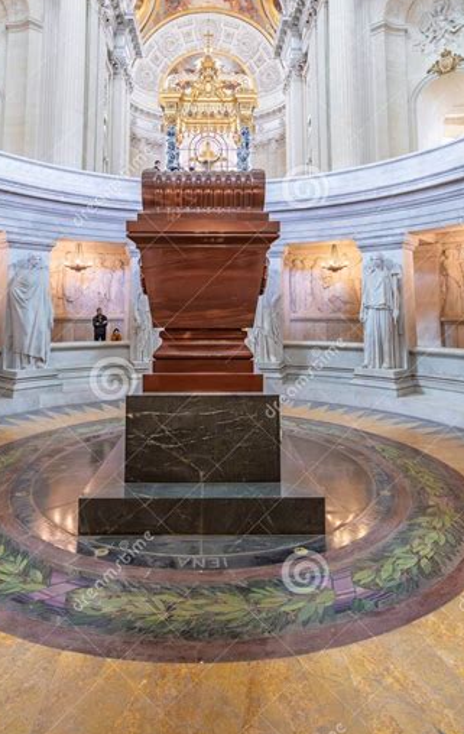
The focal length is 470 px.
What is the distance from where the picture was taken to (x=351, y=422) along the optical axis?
756 centimetres

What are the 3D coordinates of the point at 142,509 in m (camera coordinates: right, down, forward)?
(-0.64, 0.97, 3.47)

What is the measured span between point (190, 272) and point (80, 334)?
8155 mm

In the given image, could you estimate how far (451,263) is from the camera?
976 cm

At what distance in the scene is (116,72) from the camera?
17.4 meters

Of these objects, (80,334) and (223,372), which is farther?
(80,334)

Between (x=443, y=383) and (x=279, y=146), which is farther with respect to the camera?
(x=279, y=146)

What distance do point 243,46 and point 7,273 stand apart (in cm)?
2298

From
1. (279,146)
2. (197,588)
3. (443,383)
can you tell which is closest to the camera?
(197,588)

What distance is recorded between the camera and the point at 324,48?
1372cm

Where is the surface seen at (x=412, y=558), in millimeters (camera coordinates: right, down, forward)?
(1169, 1212, 3345)

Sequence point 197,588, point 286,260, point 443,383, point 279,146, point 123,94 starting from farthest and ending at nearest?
point 279,146, point 123,94, point 286,260, point 443,383, point 197,588

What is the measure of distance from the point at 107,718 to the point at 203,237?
282 centimetres

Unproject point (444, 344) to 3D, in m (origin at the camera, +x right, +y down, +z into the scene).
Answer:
(4.51, -0.56, 10.26)

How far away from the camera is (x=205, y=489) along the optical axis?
364 cm

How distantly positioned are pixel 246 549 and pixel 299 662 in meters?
0.99

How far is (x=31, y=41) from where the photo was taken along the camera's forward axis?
12074 millimetres

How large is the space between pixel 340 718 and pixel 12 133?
48.3 ft

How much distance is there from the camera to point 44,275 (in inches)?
341

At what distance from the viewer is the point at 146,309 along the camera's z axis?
1018cm

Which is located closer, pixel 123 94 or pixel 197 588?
pixel 197 588

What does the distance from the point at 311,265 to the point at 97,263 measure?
5054 millimetres

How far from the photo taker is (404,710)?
7.04ft
